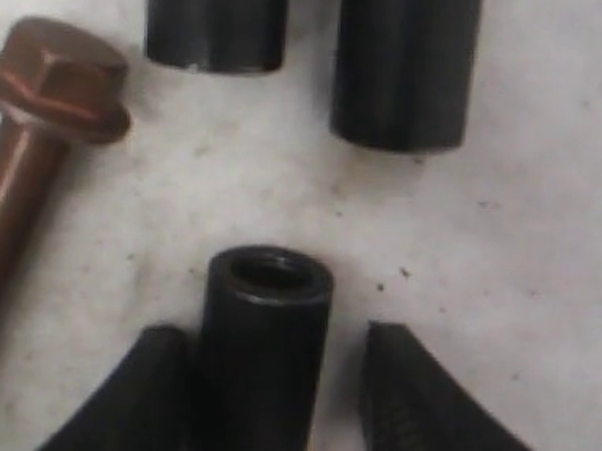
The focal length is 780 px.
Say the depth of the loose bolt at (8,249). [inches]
4.0 inches
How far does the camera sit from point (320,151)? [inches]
4.4 inches
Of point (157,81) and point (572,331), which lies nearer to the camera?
point (157,81)
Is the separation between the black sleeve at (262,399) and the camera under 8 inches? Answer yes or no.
yes
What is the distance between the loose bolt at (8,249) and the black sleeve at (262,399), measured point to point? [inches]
1.5 inches
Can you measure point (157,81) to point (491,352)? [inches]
2.7 inches
